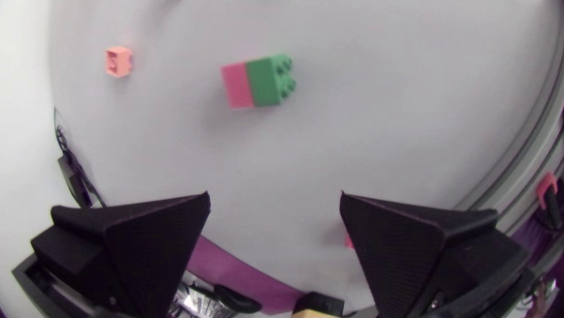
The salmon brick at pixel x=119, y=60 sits 16.6 centimeters from the camera.
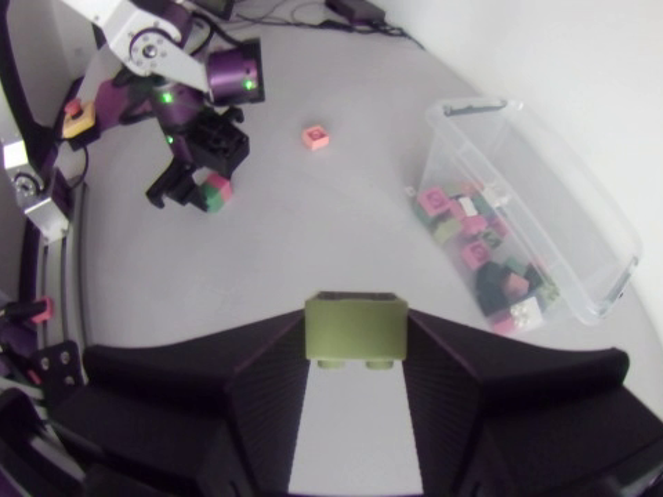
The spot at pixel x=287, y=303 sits 36.4 centimeters from the camera.
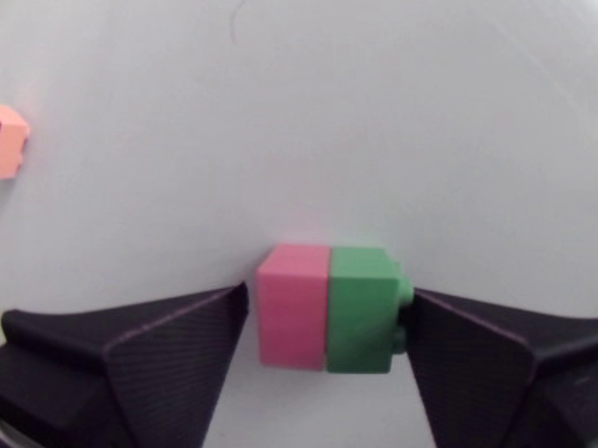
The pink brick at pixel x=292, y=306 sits 8.4 centimeters from the camera.
